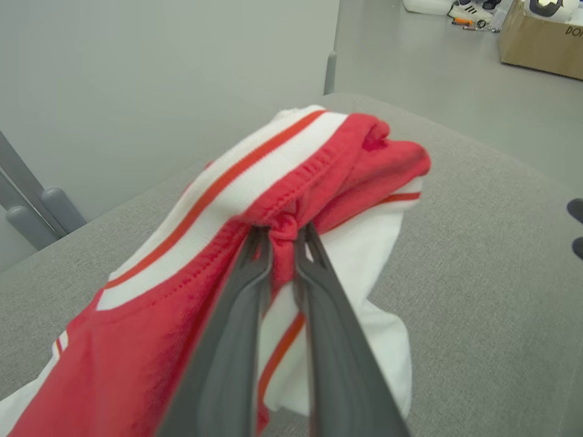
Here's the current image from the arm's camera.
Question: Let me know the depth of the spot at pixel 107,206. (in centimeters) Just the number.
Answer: 67.5

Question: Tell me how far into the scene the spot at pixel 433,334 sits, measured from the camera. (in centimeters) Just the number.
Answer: 29.4

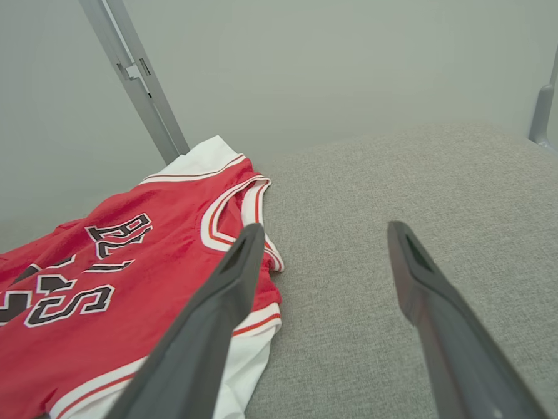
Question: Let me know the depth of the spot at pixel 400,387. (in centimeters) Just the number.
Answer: 17.8

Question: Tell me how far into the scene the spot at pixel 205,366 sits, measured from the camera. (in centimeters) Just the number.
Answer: 6.8

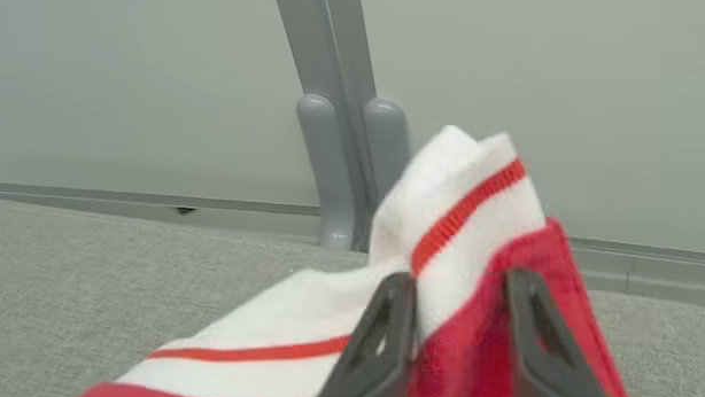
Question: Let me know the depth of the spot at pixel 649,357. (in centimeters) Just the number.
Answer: 21.2

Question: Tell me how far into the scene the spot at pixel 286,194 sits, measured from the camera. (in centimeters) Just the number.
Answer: 64.7

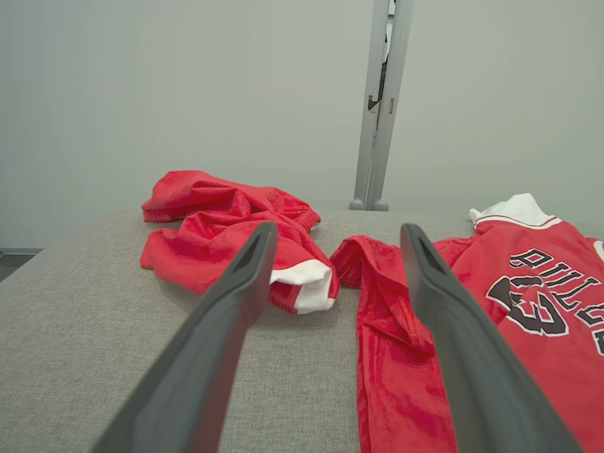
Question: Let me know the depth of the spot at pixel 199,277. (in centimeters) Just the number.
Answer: 26.1

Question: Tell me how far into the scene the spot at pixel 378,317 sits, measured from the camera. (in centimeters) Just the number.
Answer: 26.5

